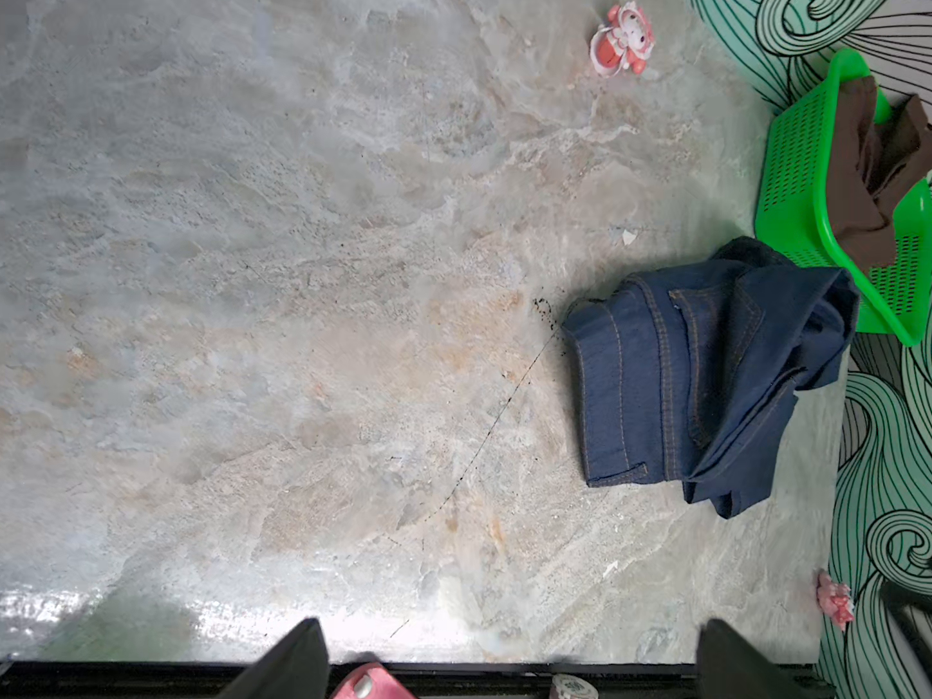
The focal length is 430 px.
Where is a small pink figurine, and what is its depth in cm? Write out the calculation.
Pixel: (620, 46)
Edge pixels: (592, 38), (652, 38)
Apparent size = 652 − 592 = 60 px
True size ≈ 6.0 cm
Depth = focal length × true size / apparent size = 430 × 6.0 / 60 = 43.0 cm
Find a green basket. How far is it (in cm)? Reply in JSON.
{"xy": [792, 217], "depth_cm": 53.2}
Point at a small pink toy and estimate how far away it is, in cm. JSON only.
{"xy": [831, 593], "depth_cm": 64.3}
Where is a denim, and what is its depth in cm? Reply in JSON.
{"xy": [702, 345], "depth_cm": 40.3}
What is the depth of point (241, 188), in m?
0.267
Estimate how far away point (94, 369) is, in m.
0.228
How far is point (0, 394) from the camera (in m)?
0.210
